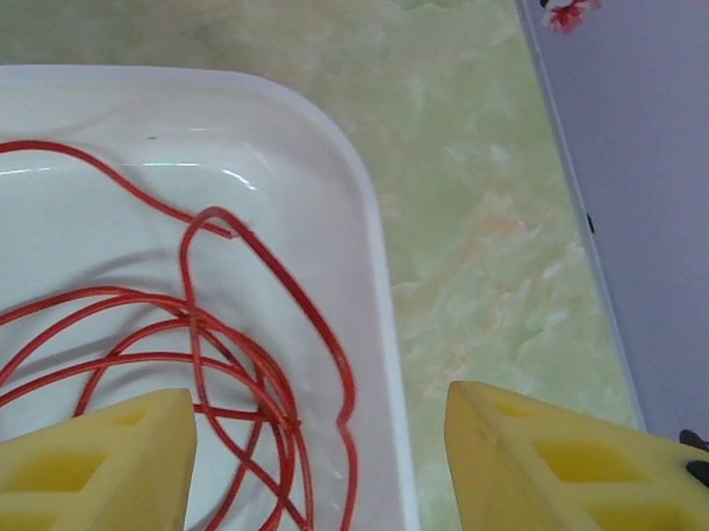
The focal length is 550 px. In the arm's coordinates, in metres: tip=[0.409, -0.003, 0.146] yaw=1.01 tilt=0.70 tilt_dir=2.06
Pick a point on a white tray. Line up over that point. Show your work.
White tray: at (370, 241)
Spot straight below the gripper: (194, 347)
Gap right in the image: about 0.048 m
Gap up in the image: about 0.035 m
Image right, in the arm's axes = (cos(yaw), sin(yaw)) = (cos(1.01), sin(1.01)) = (0.532, 0.847)
Image up, in the arm's axes = (-sin(yaw), cos(yaw)) = (-0.847, 0.532)
Move = gap right * image right + gap up * image up = 0.048 * (0.532, 0.847) + 0.035 * (-0.847, 0.532) = (-0.004, 0.059) m
Target = tip + move = (0.409, -0.003) + (-0.004, 0.059) = (0.405, 0.056) m
Length of the move = sqrt((-0.004)^2 + 0.059^2) = 0.059 m
Lined up already (within 0.02 m)? 0.059 >= 0.02, so no
